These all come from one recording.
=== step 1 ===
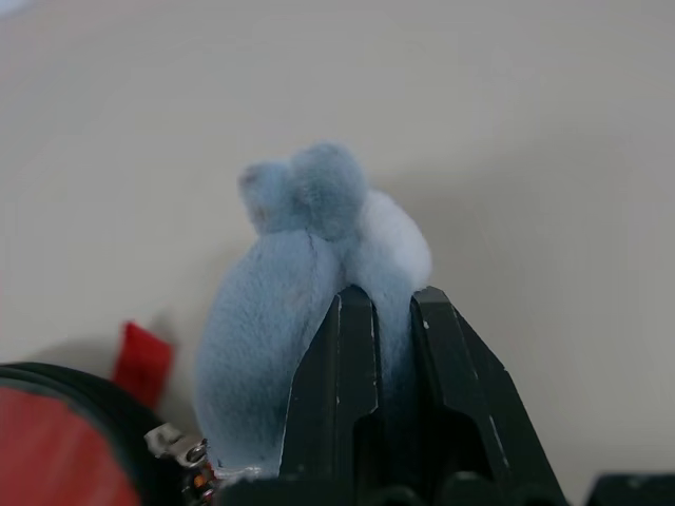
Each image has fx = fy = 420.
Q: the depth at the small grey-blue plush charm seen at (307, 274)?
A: approx. 0.09 meters
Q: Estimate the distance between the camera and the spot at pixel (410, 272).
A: approx. 0.09 meters
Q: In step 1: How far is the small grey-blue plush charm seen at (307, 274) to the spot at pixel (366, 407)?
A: approx. 0.04 meters
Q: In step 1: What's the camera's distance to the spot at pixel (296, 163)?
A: approx. 0.10 meters
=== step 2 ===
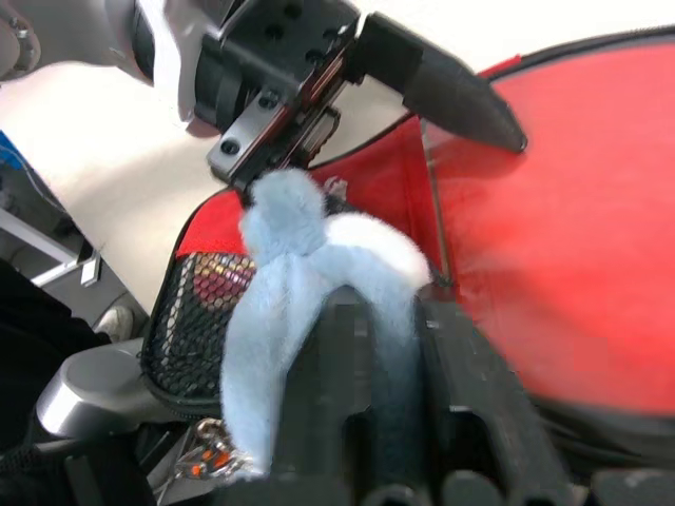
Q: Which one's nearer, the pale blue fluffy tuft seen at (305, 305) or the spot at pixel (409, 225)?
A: the pale blue fluffy tuft seen at (305, 305)
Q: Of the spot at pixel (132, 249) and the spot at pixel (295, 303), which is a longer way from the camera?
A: the spot at pixel (132, 249)
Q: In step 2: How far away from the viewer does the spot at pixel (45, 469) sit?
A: approx. 0.26 meters
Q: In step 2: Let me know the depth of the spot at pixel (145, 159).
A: approx. 0.34 meters
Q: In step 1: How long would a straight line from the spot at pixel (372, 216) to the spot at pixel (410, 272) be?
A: approx. 0.02 meters
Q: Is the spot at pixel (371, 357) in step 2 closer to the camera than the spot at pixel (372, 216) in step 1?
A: yes
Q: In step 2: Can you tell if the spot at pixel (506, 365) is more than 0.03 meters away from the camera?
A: yes
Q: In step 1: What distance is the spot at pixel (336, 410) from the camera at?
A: approx. 0.06 meters
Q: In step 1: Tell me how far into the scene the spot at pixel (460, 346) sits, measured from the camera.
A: approx. 0.07 meters
